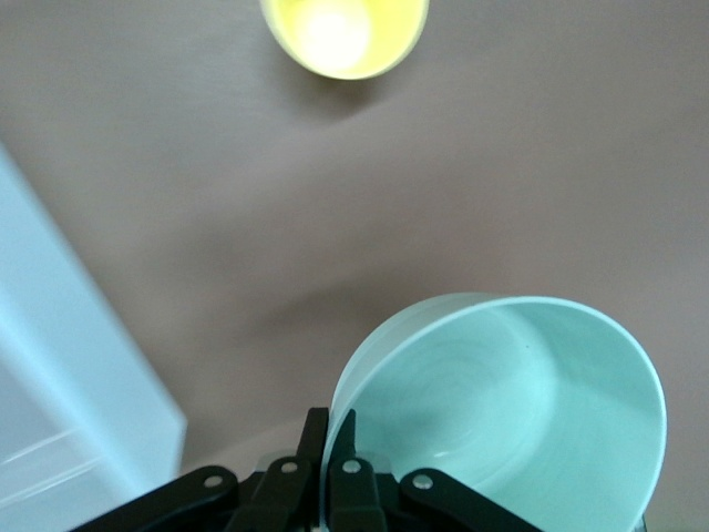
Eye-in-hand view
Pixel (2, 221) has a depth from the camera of 234 mm.
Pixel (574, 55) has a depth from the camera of 304 mm.
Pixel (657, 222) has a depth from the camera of 359 mm.
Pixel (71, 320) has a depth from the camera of 253 mm.
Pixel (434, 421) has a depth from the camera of 185 mm.
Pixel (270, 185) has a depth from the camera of 301 mm.
